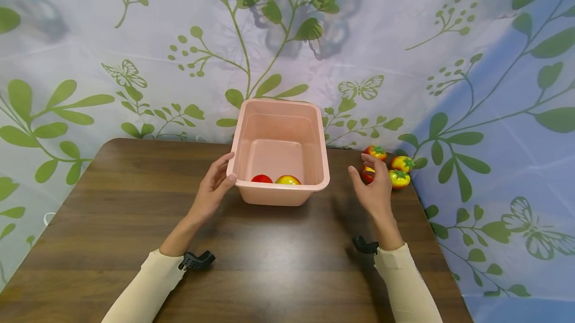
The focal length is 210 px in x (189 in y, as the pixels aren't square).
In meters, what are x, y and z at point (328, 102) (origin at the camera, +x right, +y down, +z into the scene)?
(0.131, -0.194, 0.618)

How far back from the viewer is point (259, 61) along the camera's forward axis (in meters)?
0.516

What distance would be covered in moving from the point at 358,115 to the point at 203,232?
0.579m

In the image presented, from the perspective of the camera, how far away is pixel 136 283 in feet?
1.219

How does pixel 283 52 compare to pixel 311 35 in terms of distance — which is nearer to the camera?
pixel 311 35

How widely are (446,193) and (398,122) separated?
25.6 cm

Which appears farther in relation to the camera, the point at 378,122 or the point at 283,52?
the point at 378,122

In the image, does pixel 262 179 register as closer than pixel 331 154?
Yes

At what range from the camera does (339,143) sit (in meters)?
0.756

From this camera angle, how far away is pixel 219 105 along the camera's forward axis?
1.949 feet

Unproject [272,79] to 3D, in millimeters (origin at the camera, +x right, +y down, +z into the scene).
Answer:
(-32, -247, 565)

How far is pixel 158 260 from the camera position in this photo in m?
0.386

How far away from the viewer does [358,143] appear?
2.436ft

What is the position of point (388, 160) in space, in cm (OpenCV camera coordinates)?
(38.8, -0.8, 78.3)

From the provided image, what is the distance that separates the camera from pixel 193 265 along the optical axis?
16.32 inches

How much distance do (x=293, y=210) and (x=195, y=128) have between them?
0.419 metres

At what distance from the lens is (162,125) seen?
692 millimetres

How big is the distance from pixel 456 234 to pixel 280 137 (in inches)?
22.63

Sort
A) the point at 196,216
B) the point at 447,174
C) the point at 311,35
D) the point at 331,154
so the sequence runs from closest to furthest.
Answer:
the point at 196,216 < the point at 311,35 < the point at 447,174 < the point at 331,154

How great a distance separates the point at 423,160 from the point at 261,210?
21.24 inches

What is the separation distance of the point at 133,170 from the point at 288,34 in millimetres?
587

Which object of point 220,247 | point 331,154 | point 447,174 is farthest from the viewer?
point 331,154

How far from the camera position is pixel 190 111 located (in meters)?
0.599
